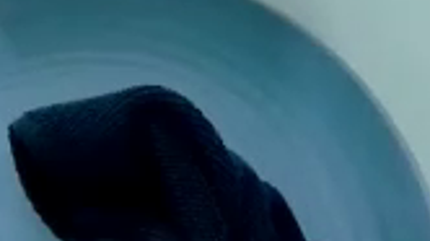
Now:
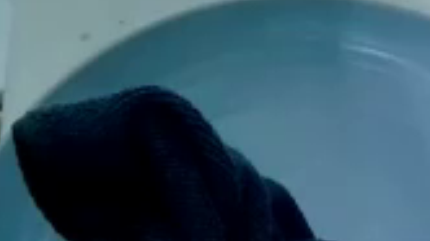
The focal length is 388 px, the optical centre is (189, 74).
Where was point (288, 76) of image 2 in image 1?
[48, 43]
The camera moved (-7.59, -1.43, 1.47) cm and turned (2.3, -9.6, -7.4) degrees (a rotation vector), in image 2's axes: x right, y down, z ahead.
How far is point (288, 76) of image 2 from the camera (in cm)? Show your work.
In image 1: (48, 43)
Lens distortion: too large to triangulate
Depth by eye ~ 16.6 cm
